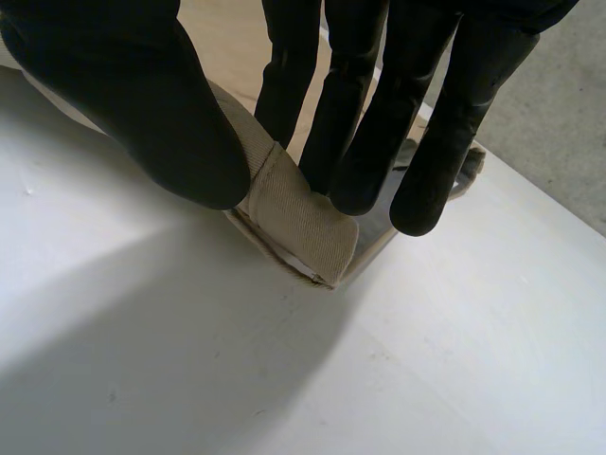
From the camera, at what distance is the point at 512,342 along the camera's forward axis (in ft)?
0.736

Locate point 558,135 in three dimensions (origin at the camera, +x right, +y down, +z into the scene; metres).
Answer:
(0.390, -0.135, 0.557)

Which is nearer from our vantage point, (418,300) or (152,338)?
(152,338)

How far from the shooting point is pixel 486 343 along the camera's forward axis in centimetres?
21.3

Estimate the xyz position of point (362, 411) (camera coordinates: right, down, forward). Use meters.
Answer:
(0.025, 0.075, 0.149)

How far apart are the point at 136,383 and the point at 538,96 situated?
2.113ft

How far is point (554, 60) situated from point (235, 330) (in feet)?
2.007

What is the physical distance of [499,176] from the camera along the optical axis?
0.525m

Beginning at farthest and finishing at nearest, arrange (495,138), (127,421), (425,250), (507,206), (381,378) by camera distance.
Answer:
(495,138) > (507,206) > (425,250) > (381,378) > (127,421)

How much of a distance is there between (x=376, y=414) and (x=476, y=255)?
0.591ft

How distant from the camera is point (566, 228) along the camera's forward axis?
0.497 metres

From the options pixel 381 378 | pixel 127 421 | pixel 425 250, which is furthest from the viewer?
pixel 425 250

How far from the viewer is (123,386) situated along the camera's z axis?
0.395ft

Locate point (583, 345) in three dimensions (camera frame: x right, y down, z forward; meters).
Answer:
(0.208, 0.089, 0.271)

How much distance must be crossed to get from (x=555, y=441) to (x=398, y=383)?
0.316 ft

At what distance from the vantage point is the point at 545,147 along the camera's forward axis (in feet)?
1.870

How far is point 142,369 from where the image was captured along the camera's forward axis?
0.126 meters

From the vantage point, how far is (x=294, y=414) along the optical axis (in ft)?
0.445

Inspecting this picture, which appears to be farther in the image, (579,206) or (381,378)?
(579,206)

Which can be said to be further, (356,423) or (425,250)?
(425,250)

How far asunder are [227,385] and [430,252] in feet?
0.571

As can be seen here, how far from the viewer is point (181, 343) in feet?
0.448

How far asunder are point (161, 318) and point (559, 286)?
1.120 ft
